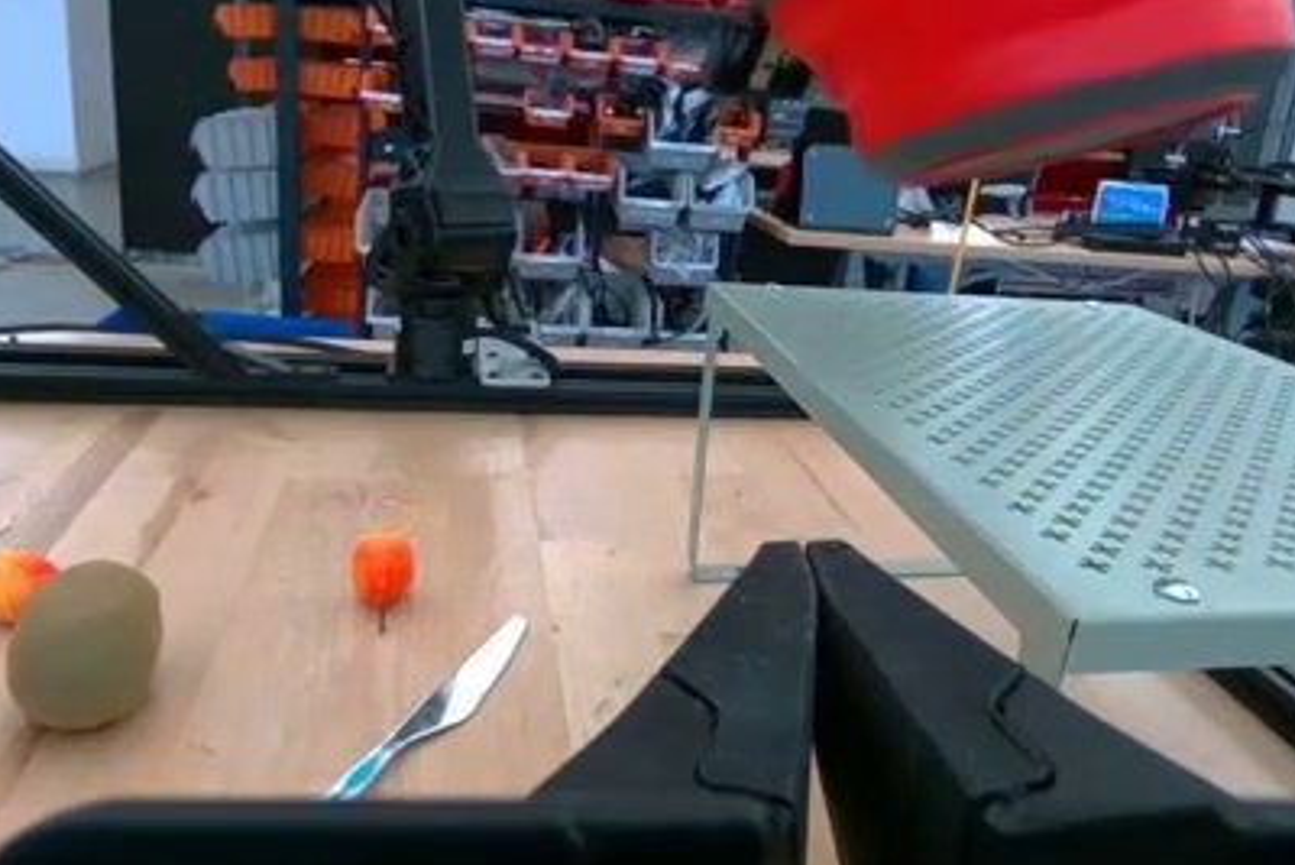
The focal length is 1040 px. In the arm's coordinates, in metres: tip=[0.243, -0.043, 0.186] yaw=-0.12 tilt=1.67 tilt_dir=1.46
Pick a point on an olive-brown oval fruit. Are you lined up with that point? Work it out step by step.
Olive-brown oval fruit: pixel (85, 643)
Where the gripper would land, going straight down: below the picture
Offset right in the picture ≈ -0.214 m
Offset up in the picture ≈ 0.228 m
Picture right, in the arm's axes = (cos(yaw), sin(yaw)) = (cos(-0.12), sin(-0.12)) = (0.993, -0.120)
Picture up, in the arm's axes = (-sin(yaw), cos(yaw)) = (0.120, 0.993)
Move = offset right × picture right + offset up × picture up = -0.214 × (0.993, -0.120) + 0.228 × (0.120, 0.993) = (-0.185, 0.252) m
Target = tip + move = (0.243, -0.043) + (-0.185, 0.252) = (0.058, 0.209) m
Length of the move = √((-0.185)² + 0.252²) = 0.313 m
Lined up (within 0.02 m)? 0.313 ≥ 0.02, so no
